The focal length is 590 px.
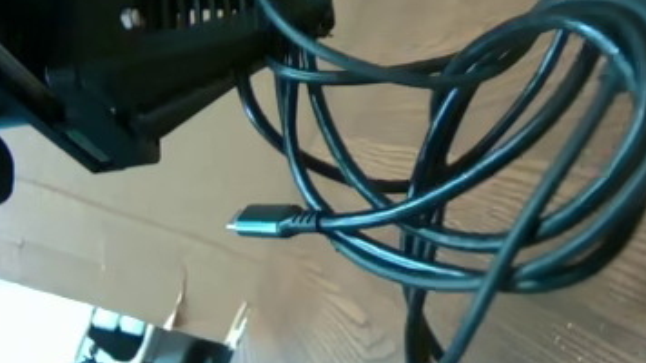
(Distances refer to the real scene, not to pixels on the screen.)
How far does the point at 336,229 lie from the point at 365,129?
0.582 m

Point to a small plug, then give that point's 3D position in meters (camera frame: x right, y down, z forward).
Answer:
[265, 224], at (-0.016, 0.013, 0.177)

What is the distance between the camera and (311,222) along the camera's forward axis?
6.42 inches

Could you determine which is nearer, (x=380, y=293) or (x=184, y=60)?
(x=184, y=60)

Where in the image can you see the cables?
(525, 147)

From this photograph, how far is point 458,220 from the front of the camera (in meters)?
0.441

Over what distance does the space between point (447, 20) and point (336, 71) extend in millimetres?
468

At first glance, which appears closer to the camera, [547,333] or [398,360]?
[547,333]

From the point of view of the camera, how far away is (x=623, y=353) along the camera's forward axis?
0.853ft

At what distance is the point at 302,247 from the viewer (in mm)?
809

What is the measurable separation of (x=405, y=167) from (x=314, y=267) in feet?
0.702

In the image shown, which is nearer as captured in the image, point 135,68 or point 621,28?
point 621,28

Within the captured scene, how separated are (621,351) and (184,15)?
0.768 ft

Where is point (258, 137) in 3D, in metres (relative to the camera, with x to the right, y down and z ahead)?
(-0.101, -0.072, 0.963)

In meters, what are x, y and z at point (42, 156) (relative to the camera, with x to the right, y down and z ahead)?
(-0.403, -0.036, 0.888)

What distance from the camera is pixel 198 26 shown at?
183mm

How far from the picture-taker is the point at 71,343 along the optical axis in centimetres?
355.5

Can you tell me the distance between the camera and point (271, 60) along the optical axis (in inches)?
7.62

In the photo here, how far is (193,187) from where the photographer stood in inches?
37.17
